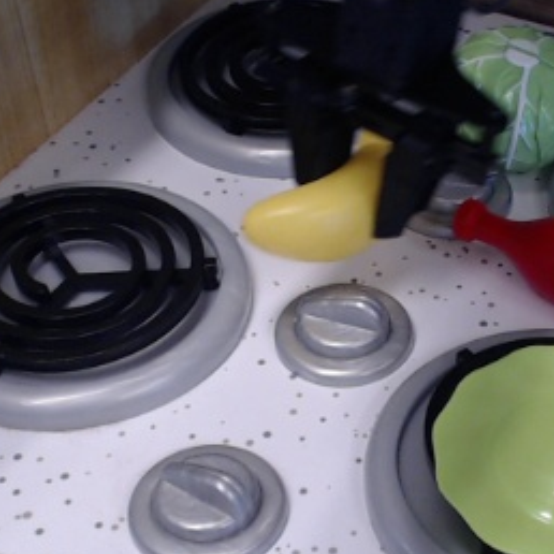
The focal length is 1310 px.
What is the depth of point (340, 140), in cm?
50.4
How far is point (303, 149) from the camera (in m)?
0.482
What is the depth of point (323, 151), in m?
0.493
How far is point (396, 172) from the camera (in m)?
0.466
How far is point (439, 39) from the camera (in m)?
0.457
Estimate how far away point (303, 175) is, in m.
0.491
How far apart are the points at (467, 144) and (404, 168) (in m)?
0.024
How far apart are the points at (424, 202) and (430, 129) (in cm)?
4.8
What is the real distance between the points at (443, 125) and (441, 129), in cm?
0.2
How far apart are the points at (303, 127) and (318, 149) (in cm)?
1.5
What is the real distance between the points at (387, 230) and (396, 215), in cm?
1.0
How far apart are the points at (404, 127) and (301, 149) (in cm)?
4.3
